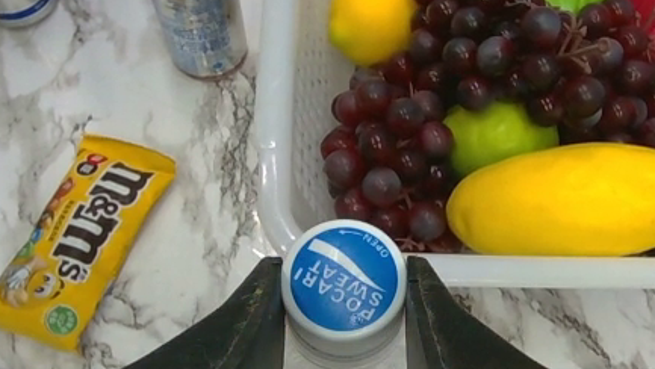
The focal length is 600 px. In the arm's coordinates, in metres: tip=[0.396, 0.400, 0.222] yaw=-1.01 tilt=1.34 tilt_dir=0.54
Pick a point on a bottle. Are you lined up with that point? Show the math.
Bottle: pixel (342, 275)
Going straight down, the gripper lands at: (347, 273)
Gap right in the image ≈ -0.002 m
Gap up in the image ≈ -0.007 m
Image right, in the arm's axes = (cos(yaw), sin(yaw)) = (cos(-1.01), sin(-1.01)) = (0.532, -0.847)
Image up, in the arm's axes = (-sin(yaw), cos(yaw)) = (0.847, 0.532)
Move = gap right * image right + gap up * image up = -0.002 * (0.532, -0.847) + (-0.007) * (0.847, 0.532) = (-0.007, -0.002) m
New position = tip + move = (0.396, 0.400) + (-0.007, -0.002) = (0.389, 0.398) m
Distance to move = sqrt((-0.007)^2 + (-0.002)^2) = 0.007 m
Lined up (within 0.02 m)? 0.007 < 0.02, so yes
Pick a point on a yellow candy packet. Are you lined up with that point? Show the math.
Yellow candy packet: pixel (46, 297)
Going straight down, the gripper lands at: (347, 273)
Gap right in the image ≈ -0.149 m
Gap up in the image ≈ 0.044 m (measured in the arm's xy plane; from this camera angle, the point appears below the landing spot)
Image right, in the arm's axes = (cos(yaw), sin(yaw)) = (cos(-1.01), sin(-1.01)) = (0.532, -0.847)
Image up, in the arm's axes = (-sin(yaw), cos(yaw)) = (0.847, 0.532)
Move = gap right * image right + gap up * image up = -0.149 * (0.532, -0.847) + 0.044 * (0.847, 0.532) = (-0.042, 0.150) m
New position = tip + move = (0.396, 0.400) + (-0.042, 0.150) = (0.354, 0.550) m
Distance to move = sqrt((-0.042)^2 + 0.150^2) = 0.156 m
Lined up (within 0.02 m)? 0.156 >= 0.02, so no
